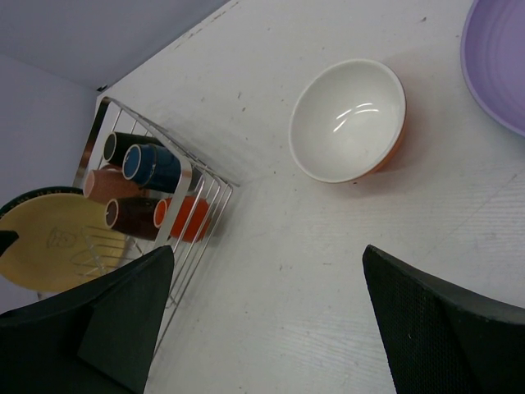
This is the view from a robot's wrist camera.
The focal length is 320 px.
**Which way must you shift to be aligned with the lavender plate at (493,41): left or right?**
right

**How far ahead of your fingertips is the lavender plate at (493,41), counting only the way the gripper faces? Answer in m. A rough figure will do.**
roughly 0.18 m

